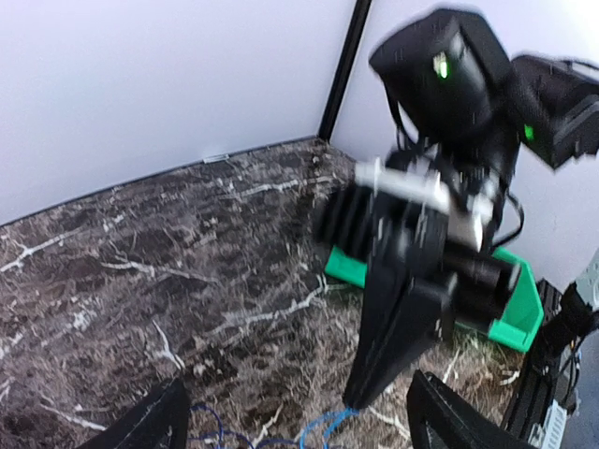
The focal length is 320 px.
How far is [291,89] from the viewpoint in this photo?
0.744 meters

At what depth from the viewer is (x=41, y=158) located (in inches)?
16.15

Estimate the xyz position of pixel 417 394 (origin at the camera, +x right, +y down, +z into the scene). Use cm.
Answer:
(3.7, 5.0, 8.1)

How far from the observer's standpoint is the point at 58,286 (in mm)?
344

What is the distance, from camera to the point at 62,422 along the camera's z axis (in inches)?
8.87

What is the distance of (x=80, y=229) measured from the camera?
427 millimetres

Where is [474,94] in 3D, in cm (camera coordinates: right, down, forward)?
(9.6, -6.9, 14.1)

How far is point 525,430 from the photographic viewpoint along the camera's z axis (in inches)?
12.02

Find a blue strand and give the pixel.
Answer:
(338, 421)

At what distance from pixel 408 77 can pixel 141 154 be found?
54.7 cm

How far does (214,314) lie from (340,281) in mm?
193

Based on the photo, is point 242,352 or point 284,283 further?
point 284,283

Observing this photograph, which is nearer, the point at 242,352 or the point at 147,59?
the point at 242,352

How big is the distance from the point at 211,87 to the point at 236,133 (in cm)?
14.0

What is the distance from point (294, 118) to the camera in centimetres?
82.0

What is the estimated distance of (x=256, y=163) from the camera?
2.262ft

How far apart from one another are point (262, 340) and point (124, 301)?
0.181 meters

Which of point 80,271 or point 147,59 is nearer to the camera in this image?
point 80,271
